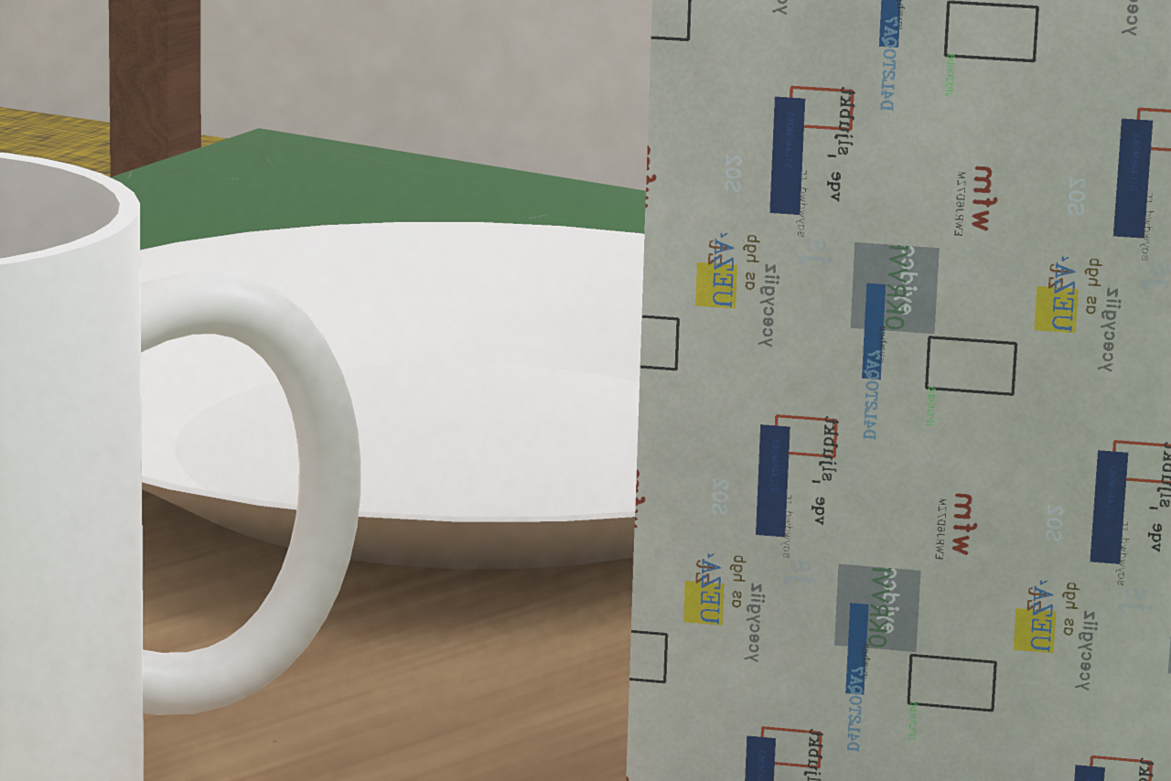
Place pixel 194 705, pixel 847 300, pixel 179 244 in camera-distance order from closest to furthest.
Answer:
pixel 847 300, pixel 194 705, pixel 179 244

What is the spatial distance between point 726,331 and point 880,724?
67 millimetres

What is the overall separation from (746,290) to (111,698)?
0.378 feet

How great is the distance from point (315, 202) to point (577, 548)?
1.012 ft

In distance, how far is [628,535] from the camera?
71.5 centimetres

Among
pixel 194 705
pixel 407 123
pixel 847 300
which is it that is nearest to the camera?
pixel 847 300

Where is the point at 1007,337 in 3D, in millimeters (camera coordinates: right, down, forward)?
(63, -8, 563)

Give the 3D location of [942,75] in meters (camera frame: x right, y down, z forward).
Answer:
(0.052, -0.046, 0.553)

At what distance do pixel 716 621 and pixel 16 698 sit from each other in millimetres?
108

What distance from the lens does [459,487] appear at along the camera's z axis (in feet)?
2.526

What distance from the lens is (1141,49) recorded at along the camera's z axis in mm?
547

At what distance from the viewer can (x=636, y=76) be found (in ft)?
13.910

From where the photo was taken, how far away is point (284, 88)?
4435 millimetres

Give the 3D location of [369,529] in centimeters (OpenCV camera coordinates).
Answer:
(-4.0, 2.6, 70.2)

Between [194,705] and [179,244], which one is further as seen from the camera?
[179,244]

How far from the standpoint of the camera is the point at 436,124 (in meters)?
4.362

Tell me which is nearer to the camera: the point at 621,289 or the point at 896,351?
the point at 896,351

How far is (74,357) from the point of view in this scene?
552 millimetres

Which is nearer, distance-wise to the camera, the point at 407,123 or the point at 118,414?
the point at 118,414

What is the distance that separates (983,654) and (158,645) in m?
0.180

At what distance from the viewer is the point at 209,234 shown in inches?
38.45

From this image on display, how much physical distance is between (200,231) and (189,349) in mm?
146

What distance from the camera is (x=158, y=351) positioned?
83.1 cm
